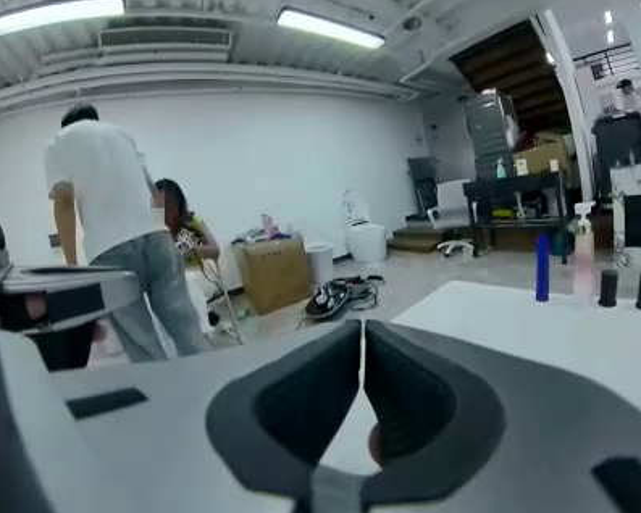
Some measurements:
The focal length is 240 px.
Estimate the camera's range to the point at column 393, row 62. Measure in m. Answer: 2.71
Between the point at column 225, row 128 and the point at column 377, row 145, what's closest to the camera? Answer: point at column 225, row 128
the depth at the point at column 346, row 173 in m? Answer: 3.41
What distance is the point at column 357, row 266 from the camera at in m? Answer: 3.23
Find the depth of the point at column 255, row 329. Measure in m. Answer: 2.09
the camera and the point at column 488, row 12 less than 0.91 m apart? Yes or no? Answer: No.
The point at column 488, row 12 and the point at column 346, row 173: distance in m? Answer: 2.86
